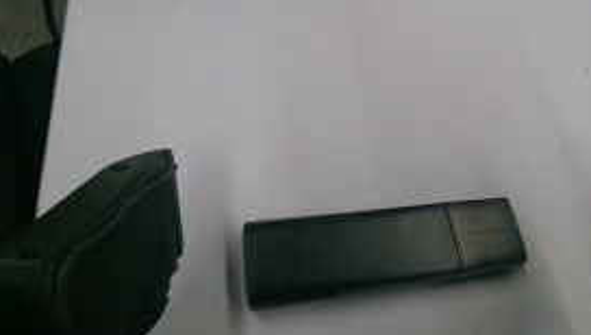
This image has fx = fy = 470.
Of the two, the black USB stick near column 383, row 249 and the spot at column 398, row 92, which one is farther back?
the spot at column 398, row 92
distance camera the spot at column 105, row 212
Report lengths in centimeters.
7.0cm
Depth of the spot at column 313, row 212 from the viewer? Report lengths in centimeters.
11.5cm
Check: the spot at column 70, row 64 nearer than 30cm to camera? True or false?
true
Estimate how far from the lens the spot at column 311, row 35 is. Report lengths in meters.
0.137m
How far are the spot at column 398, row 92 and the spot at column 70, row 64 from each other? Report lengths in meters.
0.090m
